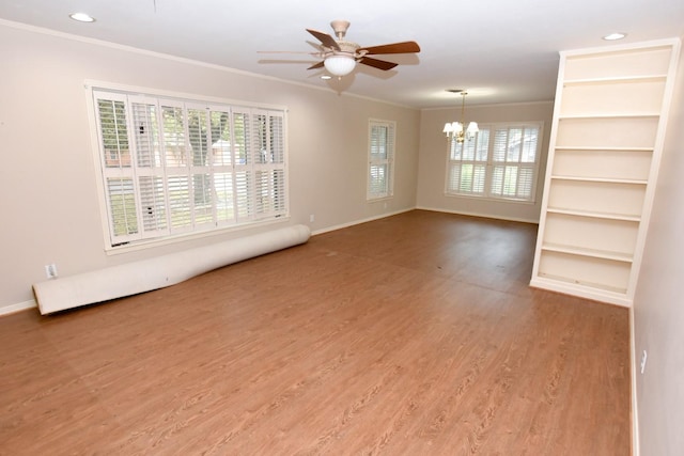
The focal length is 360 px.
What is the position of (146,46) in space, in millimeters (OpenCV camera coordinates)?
(-1981, -1845, 3605)

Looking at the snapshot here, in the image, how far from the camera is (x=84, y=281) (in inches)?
130

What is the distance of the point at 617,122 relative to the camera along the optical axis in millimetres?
3457

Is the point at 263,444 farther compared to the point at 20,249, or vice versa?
the point at 20,249

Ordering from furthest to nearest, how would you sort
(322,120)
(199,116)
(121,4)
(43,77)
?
(322,120)
(199,116)
(43,77)
(121,4)

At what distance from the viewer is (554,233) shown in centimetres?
395

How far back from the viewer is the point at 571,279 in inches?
154

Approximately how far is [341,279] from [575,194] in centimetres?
269

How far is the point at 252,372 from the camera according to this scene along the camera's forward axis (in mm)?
2418

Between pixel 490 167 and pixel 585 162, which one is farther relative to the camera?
pixel 490 167

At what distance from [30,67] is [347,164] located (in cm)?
456

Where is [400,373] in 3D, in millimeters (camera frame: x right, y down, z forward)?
(398, 992, 2424)

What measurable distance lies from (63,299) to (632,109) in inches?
218

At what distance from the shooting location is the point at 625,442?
73.0 inches

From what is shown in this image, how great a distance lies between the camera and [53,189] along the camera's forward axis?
10.9ft

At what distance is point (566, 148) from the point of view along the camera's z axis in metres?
3.64

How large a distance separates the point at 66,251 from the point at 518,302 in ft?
14.7

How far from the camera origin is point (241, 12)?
266 cm

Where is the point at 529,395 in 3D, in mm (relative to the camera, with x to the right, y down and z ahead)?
(1167, 1044, 2209)

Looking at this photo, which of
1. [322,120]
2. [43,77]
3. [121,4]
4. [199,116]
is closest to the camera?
[121,4]

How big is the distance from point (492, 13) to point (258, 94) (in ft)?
10.7

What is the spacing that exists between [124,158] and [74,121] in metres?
0.52
